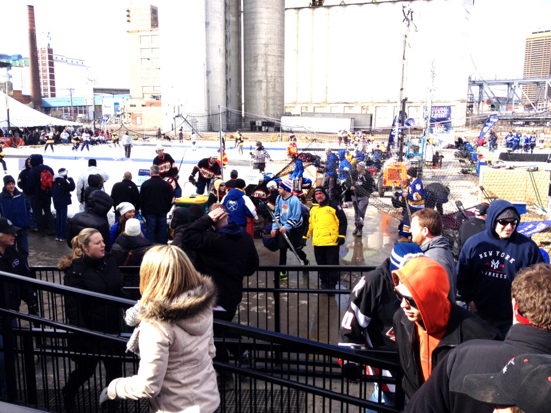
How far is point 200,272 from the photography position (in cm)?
468

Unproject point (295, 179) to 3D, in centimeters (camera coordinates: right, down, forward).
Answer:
(50, -67, 1151)

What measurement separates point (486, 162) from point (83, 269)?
63.0 feet

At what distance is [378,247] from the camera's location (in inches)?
403

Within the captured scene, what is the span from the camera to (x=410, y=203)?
9.71 meters

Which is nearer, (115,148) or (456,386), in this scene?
(456,386)

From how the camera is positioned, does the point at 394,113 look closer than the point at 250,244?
No

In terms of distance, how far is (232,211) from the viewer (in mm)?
7746

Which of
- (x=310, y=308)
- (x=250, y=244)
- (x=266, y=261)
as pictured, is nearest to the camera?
(x=250, y=244)

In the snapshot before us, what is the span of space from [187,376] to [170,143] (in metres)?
37.5

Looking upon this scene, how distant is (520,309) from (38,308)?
16.6 ft

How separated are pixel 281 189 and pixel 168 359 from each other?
5527 mm

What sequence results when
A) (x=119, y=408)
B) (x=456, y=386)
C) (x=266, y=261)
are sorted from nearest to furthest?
(x=456, y=386) < (x=119, y=408) < (x=266, y=261)

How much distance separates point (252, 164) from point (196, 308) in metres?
19.3

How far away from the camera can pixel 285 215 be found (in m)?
7.89

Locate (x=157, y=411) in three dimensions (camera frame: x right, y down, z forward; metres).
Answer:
(-0.63, 1.10, 2.50)

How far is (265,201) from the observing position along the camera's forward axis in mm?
10078

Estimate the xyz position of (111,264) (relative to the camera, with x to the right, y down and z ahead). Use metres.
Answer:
(-1.49, 0.53, 4.23)

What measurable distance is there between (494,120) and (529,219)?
393 inches

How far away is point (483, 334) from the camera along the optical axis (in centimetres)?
245

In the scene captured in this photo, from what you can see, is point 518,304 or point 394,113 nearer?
point 518,304

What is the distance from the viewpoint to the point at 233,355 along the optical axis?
450 centimetres

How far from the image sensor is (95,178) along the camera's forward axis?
819cm
